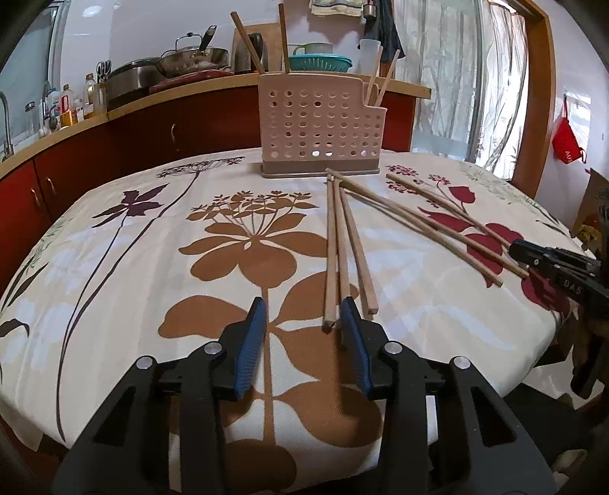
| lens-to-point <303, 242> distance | 19.3 cm |
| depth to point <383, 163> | 39.7 cm |
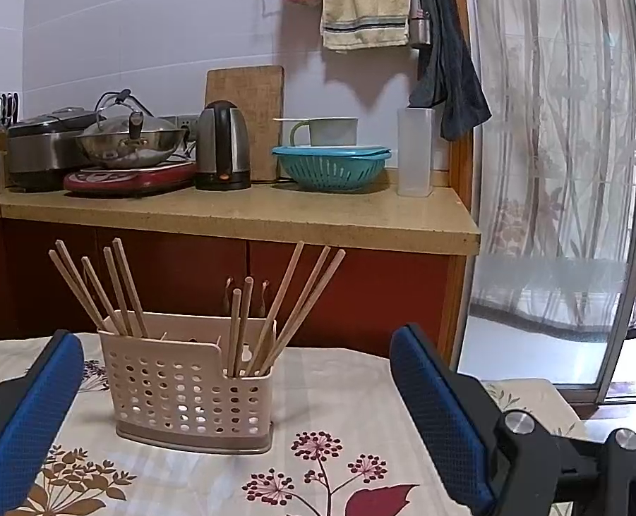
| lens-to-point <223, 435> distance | 43.6 cm |
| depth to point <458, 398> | 9.2 cm |
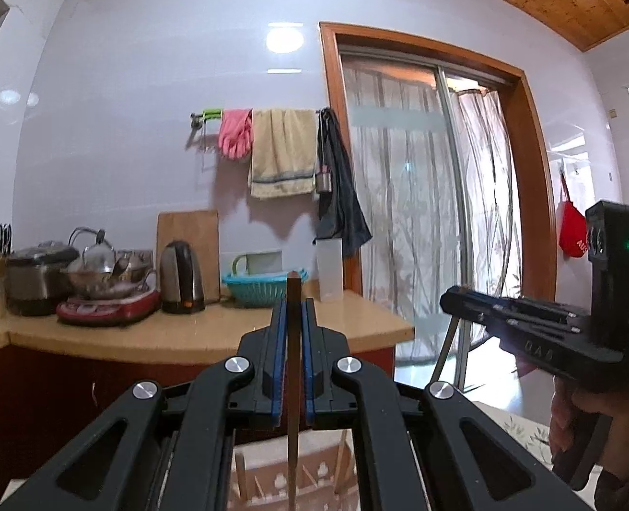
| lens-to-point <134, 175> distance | 103.6 cm |
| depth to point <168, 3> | 99.9 cm |
